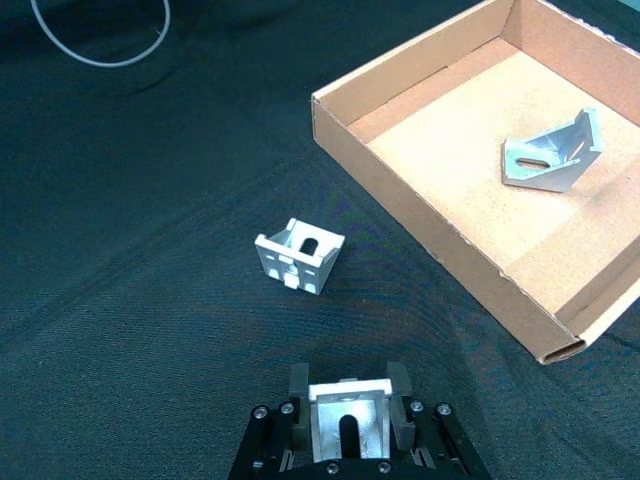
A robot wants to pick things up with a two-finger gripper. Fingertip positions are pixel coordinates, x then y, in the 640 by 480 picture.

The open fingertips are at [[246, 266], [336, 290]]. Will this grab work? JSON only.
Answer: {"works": true}

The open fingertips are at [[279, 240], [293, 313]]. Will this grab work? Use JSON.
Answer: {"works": false, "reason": "blocked"}

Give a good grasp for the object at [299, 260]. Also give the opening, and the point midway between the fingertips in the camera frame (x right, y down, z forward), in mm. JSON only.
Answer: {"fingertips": [[228, 253], [359, 299]], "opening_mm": 79, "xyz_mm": [-15, 19, 218]}

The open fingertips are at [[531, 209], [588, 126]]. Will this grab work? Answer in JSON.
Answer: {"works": true}

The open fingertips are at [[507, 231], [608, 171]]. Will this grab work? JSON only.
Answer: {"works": false, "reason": "slips"}

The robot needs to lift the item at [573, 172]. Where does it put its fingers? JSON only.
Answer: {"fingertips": [[532, 123], [570, 202]]}

